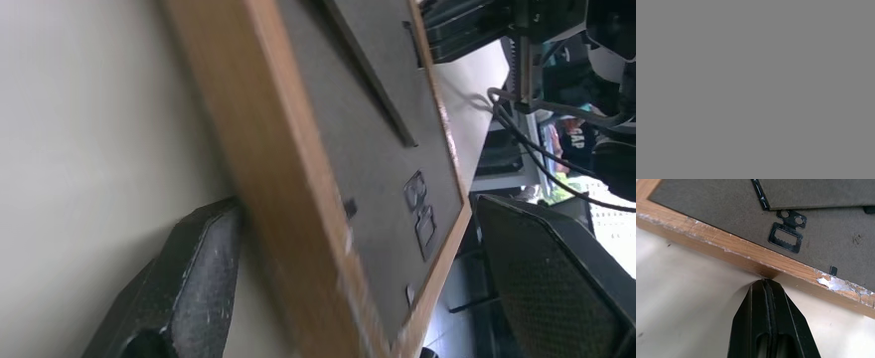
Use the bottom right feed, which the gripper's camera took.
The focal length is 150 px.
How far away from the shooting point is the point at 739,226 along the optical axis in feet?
0.27

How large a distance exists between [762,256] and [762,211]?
1.21 inches

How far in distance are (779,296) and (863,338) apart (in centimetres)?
10.4

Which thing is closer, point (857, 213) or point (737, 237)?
point (737, 237)

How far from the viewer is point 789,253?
0.293 feet

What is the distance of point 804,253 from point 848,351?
3.57 inches

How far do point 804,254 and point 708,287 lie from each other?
6.4 cm

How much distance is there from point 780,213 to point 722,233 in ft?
0.14

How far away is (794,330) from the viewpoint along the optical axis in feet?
0.19

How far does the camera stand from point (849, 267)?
0.10 meters

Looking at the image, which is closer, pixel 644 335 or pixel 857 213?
pixel 644 335

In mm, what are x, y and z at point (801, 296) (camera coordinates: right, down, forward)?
(33, 19, 101)

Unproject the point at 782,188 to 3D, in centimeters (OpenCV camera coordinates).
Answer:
(1.9, -5.3, 9.8)

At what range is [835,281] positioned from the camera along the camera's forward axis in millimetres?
87

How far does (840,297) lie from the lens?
0.09 metres

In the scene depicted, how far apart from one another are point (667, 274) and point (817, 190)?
0.388 feet

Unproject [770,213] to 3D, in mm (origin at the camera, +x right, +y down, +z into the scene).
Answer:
(11, -35, 93)

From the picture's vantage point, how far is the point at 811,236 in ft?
0.33

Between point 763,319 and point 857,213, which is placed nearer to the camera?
point 763,319

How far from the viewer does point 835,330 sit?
11.9cm

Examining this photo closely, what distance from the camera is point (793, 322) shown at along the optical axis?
6.1 centimetres
